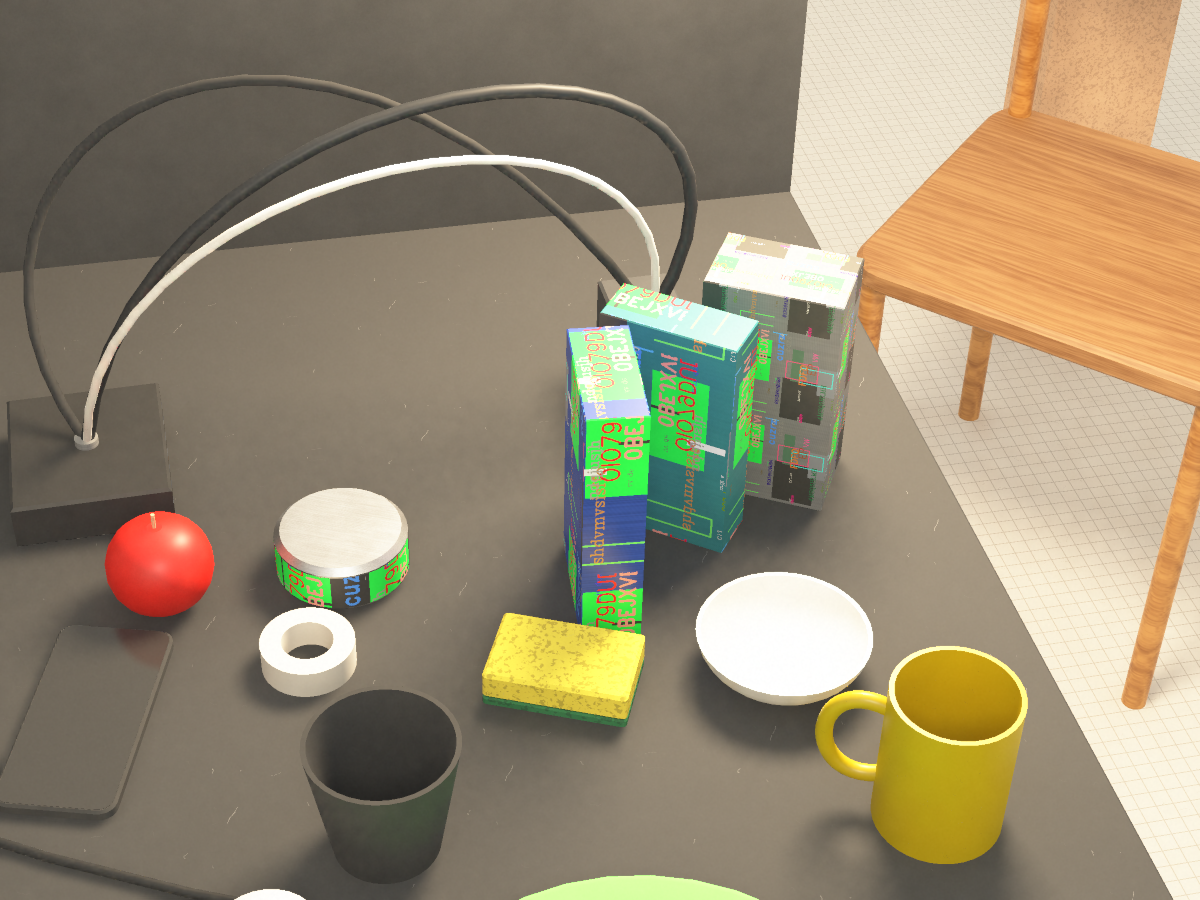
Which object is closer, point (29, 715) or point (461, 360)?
point (29, 715)

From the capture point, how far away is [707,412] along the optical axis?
4.262 feet

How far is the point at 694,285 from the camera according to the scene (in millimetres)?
1602

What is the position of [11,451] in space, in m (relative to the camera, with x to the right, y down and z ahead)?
(-0.388, 0.001, 1.379)

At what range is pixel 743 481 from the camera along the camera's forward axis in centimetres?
136.3

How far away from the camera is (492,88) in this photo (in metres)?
1.310

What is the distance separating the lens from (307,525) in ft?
4.346

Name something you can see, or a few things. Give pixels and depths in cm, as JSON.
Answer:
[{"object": "phone", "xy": [85, 723], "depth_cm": 122.5}, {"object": "cup", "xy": [383, 765], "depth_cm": 117.9}]

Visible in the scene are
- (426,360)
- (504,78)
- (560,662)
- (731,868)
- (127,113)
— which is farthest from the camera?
(504,78)

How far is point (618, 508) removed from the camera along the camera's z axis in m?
1.235

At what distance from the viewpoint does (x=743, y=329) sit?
1279mm

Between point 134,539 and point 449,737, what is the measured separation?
10.35 inches

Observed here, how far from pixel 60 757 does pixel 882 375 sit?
25.44 inches

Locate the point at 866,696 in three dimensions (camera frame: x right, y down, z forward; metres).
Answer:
(0.146, 0.135, 1.150)

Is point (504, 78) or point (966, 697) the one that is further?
point (504, 78)

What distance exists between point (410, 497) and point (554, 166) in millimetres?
246

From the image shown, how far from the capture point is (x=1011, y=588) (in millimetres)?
2530

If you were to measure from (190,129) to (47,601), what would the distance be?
43.7cm
